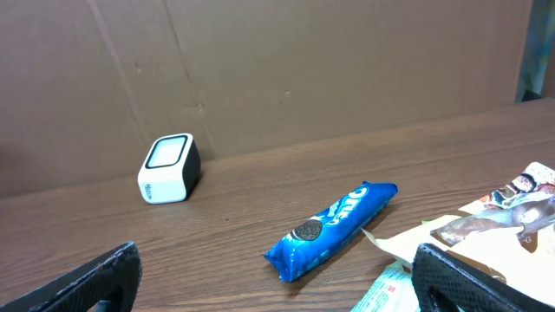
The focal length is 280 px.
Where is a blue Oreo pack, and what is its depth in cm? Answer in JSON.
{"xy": [323, 235], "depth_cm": 31.3}
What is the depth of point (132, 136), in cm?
64.6
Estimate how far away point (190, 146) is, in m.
0.54
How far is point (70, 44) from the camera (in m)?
0.57
